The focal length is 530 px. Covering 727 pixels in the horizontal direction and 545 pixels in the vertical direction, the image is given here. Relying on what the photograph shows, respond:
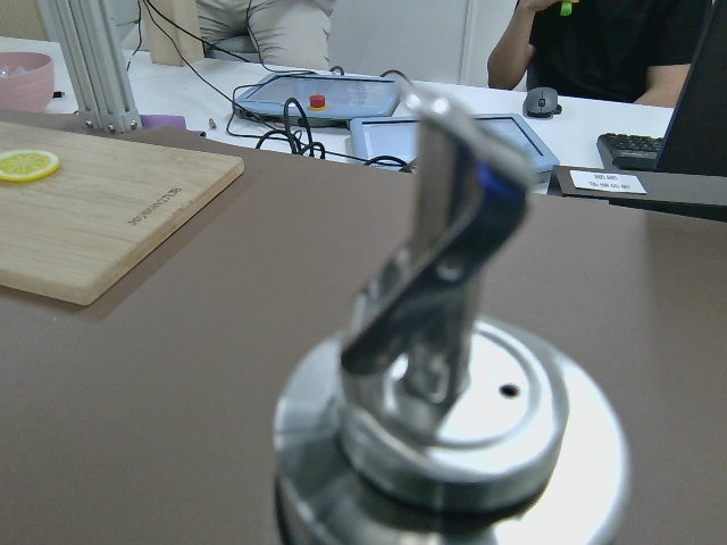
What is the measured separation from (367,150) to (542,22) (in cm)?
84.6

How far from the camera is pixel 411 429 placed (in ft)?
0.503

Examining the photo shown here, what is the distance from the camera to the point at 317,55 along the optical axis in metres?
1.422

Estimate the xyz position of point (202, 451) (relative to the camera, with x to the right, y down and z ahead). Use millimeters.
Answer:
(-87, 97, 281)

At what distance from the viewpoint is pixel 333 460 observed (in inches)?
6.41

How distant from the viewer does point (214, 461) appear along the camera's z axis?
0.276 metres

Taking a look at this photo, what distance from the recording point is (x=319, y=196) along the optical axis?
1.689 feet

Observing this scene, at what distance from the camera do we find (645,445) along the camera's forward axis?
11.31 inches

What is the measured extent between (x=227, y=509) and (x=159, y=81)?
1.144m

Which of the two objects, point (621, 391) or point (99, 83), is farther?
point (99, 83)

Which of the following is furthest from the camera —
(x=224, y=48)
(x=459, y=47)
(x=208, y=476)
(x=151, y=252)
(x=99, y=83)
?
(x=459, y=47)

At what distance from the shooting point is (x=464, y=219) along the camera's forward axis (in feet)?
0.412

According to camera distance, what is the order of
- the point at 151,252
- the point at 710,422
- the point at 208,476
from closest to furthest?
the point at 208,476, the point at 710,422, the point at 151,252

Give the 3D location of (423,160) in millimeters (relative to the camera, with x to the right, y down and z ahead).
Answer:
(15, -28, 131)

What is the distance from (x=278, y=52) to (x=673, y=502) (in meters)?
1.411

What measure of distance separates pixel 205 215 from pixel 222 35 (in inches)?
52.58

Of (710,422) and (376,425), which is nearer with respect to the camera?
(376,425)

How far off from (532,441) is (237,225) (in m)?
0.368

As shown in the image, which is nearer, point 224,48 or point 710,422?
point 710,422

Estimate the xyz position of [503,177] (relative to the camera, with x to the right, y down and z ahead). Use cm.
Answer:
(3.1, -2.1, 11.8)

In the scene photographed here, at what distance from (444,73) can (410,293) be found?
7.926 ft

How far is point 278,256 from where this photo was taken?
0.432m

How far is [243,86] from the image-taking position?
1134mm
